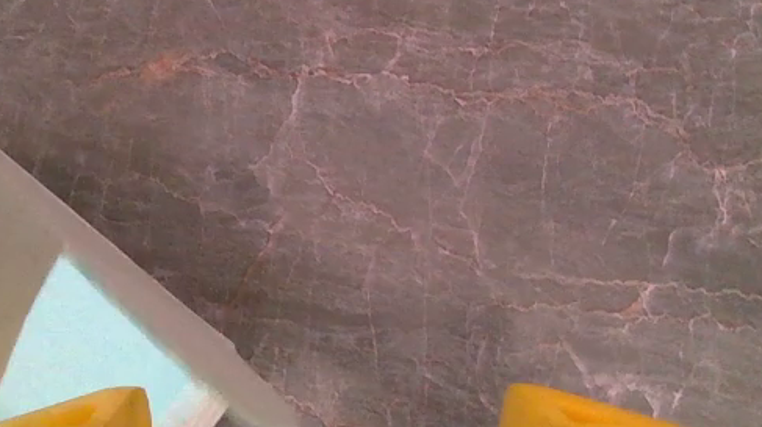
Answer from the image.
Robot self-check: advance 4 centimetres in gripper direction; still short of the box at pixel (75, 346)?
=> Yes
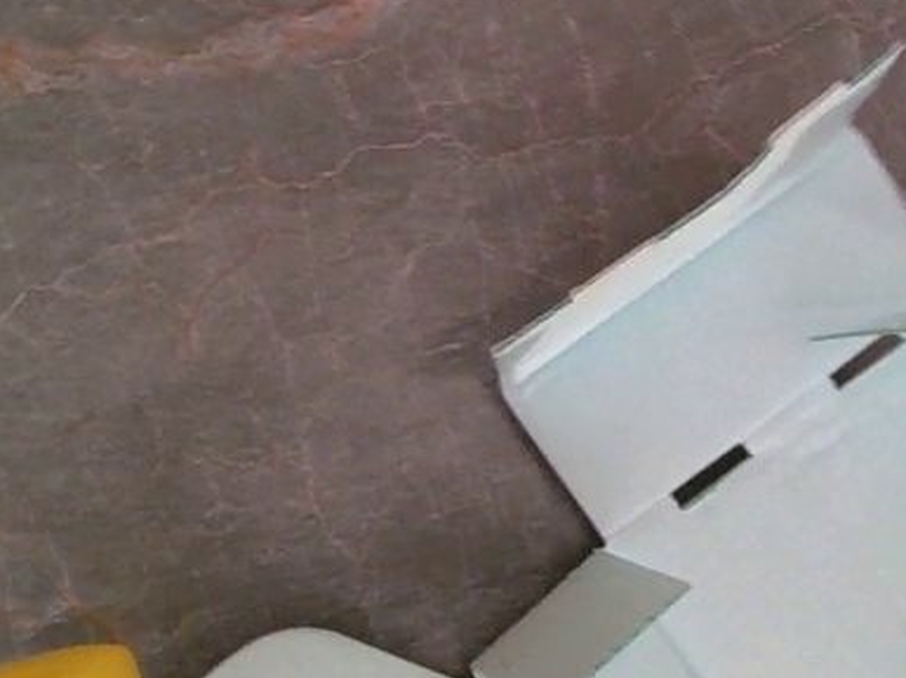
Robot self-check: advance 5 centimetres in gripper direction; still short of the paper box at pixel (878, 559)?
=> Yes
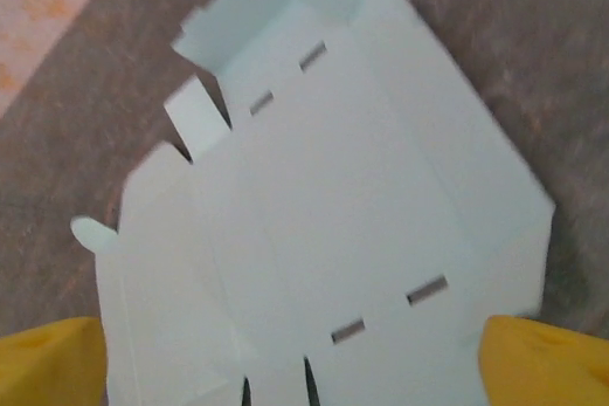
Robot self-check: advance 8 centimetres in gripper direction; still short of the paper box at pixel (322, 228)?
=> Yes
